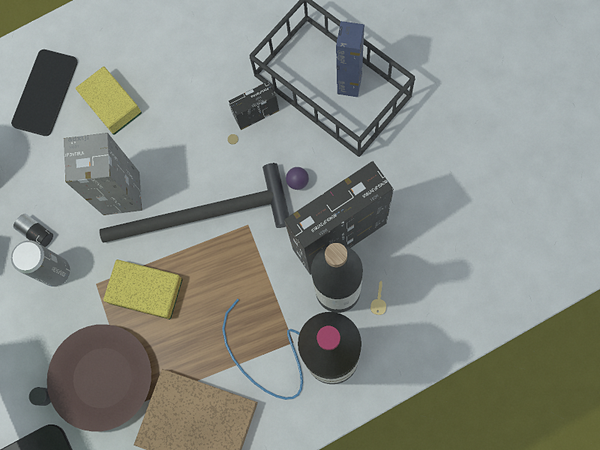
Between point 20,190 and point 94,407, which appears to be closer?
point 94,407

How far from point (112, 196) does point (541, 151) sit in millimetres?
734

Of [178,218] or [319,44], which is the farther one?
[319,44]

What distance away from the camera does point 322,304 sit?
134.1 cm

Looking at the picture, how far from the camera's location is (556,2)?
4.879 ft

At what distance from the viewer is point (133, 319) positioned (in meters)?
1.389

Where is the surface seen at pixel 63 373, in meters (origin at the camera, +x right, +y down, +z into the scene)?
(-0.393, 0.246, 1.362)

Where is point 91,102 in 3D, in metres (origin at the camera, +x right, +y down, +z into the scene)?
(-0.369, -0.216, 1.447)

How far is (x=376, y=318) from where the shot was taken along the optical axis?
1368 mm

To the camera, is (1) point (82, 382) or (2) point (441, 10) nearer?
(1) point (82, 382)

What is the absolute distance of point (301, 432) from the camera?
4.364ft

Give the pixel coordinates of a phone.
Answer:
[44,92]

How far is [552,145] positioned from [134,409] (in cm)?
83.7

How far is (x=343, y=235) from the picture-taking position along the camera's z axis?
4.178ft

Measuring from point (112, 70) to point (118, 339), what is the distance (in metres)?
0.495

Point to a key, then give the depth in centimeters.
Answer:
[379,303], 137.0 centimeters

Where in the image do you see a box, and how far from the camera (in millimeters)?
(349, 58), 1314 millimeters

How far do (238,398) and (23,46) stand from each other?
2.515 ft

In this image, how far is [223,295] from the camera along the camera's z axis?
4.563 ft

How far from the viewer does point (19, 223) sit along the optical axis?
4.616 ft
